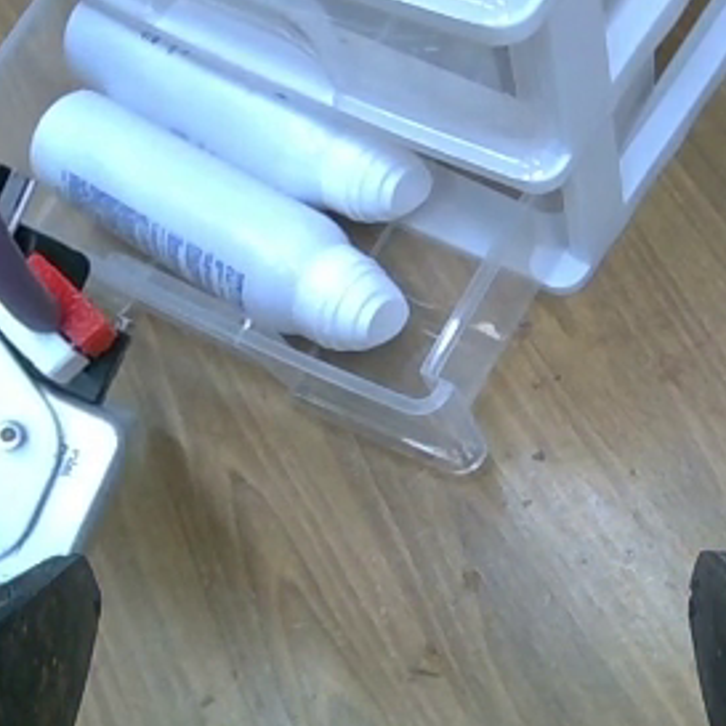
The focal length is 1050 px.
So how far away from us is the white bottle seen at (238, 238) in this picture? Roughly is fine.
35 centimeters
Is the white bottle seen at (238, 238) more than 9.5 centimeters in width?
no
